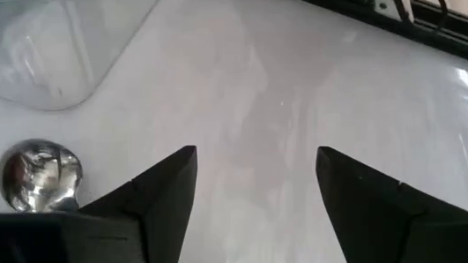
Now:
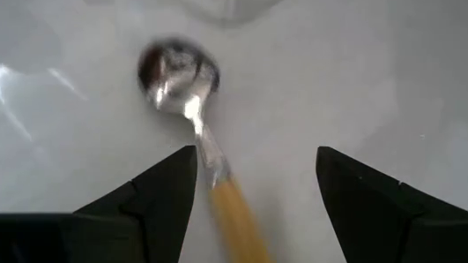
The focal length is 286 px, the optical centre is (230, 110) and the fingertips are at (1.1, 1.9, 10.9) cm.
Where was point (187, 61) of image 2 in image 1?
[47, 156]
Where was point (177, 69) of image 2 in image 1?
[41, 166]
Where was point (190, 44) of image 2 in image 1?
[43, 140]
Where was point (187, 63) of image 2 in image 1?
[48, 158]
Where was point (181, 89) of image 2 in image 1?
[51, 186]
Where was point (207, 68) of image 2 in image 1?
[68, 159]
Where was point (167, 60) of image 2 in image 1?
[28, 160]
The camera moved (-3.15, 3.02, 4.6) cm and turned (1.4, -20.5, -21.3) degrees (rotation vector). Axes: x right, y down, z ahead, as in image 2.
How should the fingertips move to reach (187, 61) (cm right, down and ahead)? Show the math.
Match in image 1: (47, 156)
Lens distortion: small
Corrected for the turn = (47, 156) rotated by (-1.4, 20.5, 21.3) degrees = (162, 113)
Shift in y = 113 - 61 = 52 px
Pixels from centre = 113 - 110 = 3 px
Depth = (focal length * move down - pixels from centre * move ahead) / shift = (286 * 3.02 - 3 * 4.6) / 52 = (863.72 - 13.8) / 52 = 849.92 / 52 = 16.3 cm
Right of the camera = (x - centre x) * depth / focal length = (187 - 230) * 16.3 / 286 = -2.5 cm
Down from the camera = (y - centre y) * depth / focal length = (61 - 110) * 16.3 / 286 = -2.8 cm
Offset = (right, down, depth) - fingertips = (-2.5, -2.8, 16.3) - (1.1, 1.9, 10.9) = (-3.6, -4.7, 5.4) cm
If I closed now, would that point be between the fingertips? no
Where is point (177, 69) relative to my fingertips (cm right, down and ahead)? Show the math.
Match in image 1: (41, 166)
Lens distortion: small
Corrected for the turn = (41, 166) rotated by (-1.4, 20.5, 21.3) degrees = (155, 119)
Shift in y = 119 - 69 = 50 px
Pixels from centre = 119 - 110 = 9 px
Depth = (focal length * move down - pixels from centre * move ahead) / shift = (286 * 3.02 - 9 * 4.6) / 50 = (863.72 - 41.4) / 50 = 822.32 / 50 = 16.4 cm
Right of the camera = (x - centre x) * depth / focal length = (177 - 230) * 16.4 / 286 = -3.0 cm
Down from the camera = (y - centre y) * depth / focal length = (69 - 110) * 16.4 / 286 = -2.4 cm
Offset = (right, down, depth) - fingertips = (-3.0, -2.4, 16.4) - (1.1, 1.9, 10.9) = (-4.1, -4.3, 5.5) cm
If I closed now, would that point be between the fingertips? no
